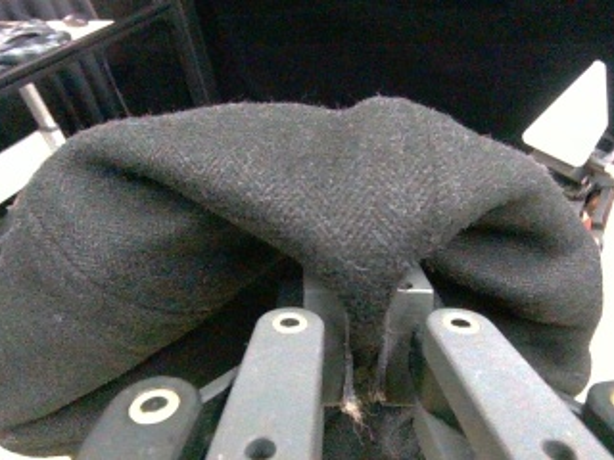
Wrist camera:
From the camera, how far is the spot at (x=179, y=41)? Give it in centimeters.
Approximately 146.4 centimeters

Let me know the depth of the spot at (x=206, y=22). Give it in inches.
Approximately 60.2 inches

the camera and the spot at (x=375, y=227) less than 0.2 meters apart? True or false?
True

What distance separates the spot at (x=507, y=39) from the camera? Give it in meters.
Approximately 1.117 meters

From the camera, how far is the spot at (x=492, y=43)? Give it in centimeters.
Approximately 114.4 centimeters

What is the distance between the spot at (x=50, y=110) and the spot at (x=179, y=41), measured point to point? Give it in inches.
Approximately 24.6 inches

